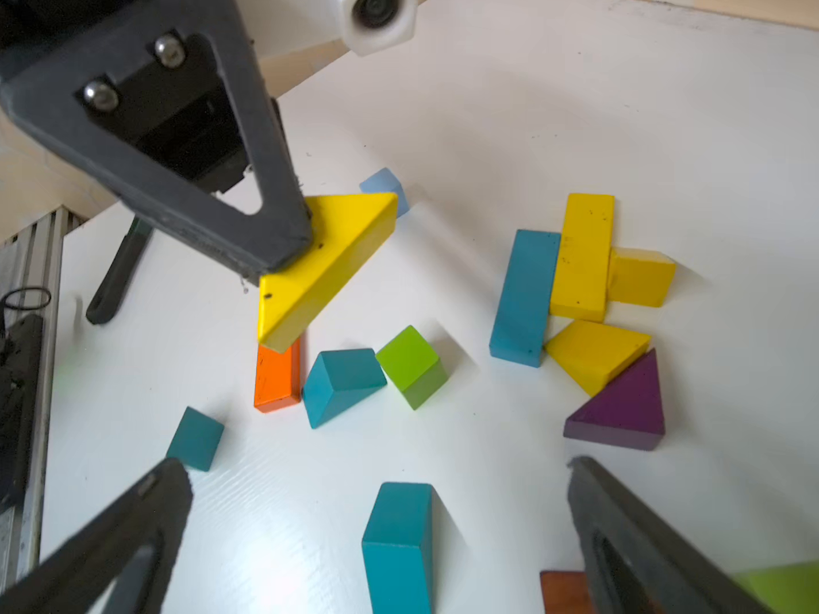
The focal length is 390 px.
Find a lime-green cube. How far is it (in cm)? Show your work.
Position in the image: (410, 359)
Opposite edges: (392, 340), (433, 392)
Span in the image = sqrt((433 - 392)^2 + (392 - 340)^2) = 66 px
Real span: about 3.9 cm
Depth = focal length * real span / span in the image = 390 * 3.9 / 66 = 23.0 cm
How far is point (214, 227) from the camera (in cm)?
10.4
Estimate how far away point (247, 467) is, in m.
0.256
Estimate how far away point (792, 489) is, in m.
0.170
